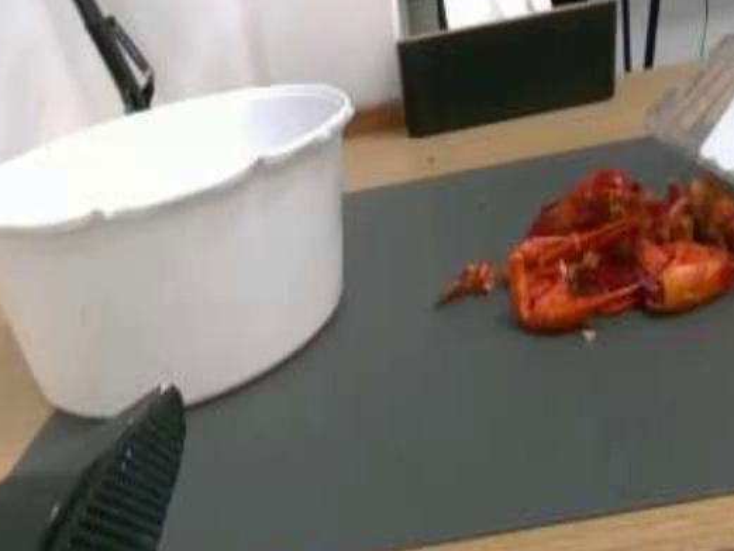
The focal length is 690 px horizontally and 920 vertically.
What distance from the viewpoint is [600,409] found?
0.956 feet

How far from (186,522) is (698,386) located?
0.225 metres

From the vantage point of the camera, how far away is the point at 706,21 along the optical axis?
2.623 meters

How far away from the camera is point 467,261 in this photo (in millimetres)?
446

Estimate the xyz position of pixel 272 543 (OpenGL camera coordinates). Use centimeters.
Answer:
(-3.7, -7.9, -26.7)

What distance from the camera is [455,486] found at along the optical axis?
0.888ft

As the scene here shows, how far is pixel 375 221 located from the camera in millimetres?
543

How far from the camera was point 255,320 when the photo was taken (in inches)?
14.22

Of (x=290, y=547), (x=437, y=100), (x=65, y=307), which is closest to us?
(x=290, y=547)

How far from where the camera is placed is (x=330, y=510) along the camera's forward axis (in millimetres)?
276

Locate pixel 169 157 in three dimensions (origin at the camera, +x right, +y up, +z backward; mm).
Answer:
(-147, 65, -523)

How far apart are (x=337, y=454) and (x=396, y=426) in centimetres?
2.9

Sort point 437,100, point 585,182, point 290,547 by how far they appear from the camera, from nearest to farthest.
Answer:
point 290,547, point 585,182, point 437,100

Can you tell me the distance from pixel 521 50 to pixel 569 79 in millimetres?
58

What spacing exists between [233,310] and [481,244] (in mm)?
186

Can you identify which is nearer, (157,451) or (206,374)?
(157,451)

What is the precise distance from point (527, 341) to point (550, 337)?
1.2 cm

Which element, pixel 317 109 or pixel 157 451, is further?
pixel 317 109

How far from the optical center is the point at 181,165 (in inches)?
20.67

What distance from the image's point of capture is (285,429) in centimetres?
33.1

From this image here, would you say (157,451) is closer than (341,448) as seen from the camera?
Yes

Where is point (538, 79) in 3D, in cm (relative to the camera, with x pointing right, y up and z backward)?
(18.3, 15.5, -72.6)

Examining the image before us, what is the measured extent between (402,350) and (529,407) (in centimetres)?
8.7
